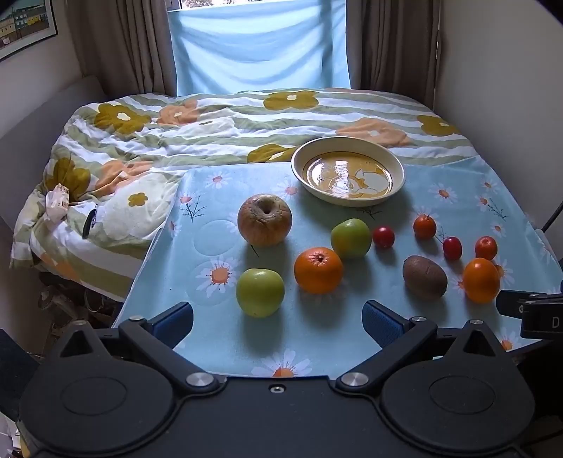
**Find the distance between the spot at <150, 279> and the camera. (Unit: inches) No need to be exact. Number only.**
12

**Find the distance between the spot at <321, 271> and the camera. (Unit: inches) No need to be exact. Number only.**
11

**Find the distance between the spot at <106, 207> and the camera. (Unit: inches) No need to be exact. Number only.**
29

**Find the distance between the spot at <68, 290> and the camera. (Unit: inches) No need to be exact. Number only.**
36

